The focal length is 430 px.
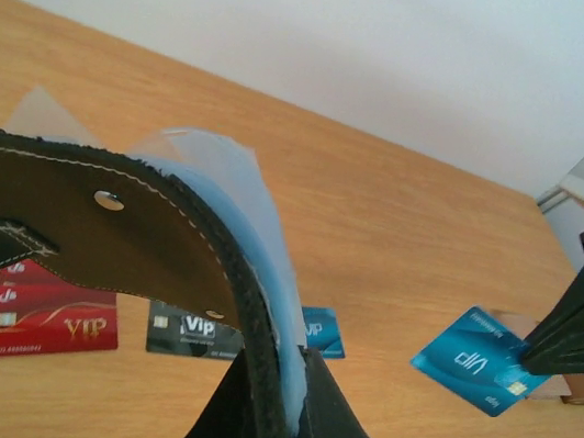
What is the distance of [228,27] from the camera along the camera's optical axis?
0.544m

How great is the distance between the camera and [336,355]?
1.384 ft

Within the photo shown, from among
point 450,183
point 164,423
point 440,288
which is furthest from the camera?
point 450,183

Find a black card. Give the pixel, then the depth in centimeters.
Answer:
(191, 333), 35.8 centimeters

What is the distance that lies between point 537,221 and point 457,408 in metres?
0.532

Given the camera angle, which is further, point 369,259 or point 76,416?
point 369,259

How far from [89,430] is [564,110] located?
0.809m

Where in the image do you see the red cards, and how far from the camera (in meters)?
[48, 317], 0.308 meters

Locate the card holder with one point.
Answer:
(92, 235)

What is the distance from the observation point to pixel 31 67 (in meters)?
0.434

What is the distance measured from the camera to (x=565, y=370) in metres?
0.259

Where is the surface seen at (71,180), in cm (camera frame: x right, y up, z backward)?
(-5.0, 0.9, -9.5)

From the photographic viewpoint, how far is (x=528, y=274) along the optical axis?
2.335 feet

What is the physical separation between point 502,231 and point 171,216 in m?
0.767

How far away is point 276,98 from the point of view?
2.077ft

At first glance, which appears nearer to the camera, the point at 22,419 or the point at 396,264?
the point at 22,419

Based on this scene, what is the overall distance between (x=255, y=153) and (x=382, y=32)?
239 mm

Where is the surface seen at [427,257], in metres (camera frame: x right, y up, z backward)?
(0.186, -0.053, -0.596)

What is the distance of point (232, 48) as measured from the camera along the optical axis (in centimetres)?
56.7

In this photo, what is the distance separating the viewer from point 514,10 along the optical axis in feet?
1.878
